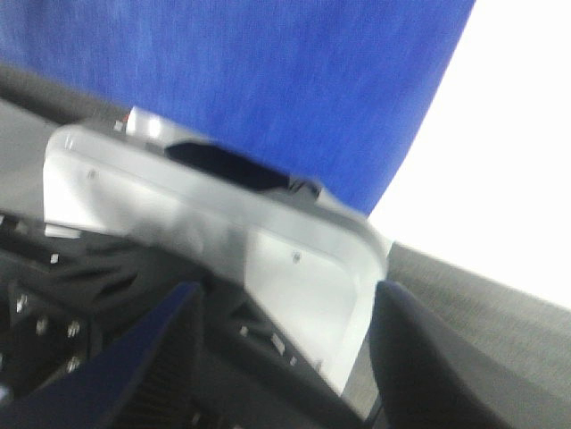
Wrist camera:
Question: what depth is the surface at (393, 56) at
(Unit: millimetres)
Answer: About 229 millimetres.

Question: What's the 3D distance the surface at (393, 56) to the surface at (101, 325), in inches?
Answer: That's roughly 11.4 inches.

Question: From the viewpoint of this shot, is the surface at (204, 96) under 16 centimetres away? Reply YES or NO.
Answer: NO

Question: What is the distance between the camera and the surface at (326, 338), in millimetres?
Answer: That's 567 millimetres.

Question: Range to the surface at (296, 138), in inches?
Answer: The surface at (296, 138) sits about 10.3 inches away.

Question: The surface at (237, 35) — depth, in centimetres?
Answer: About 25.0 centimetres.

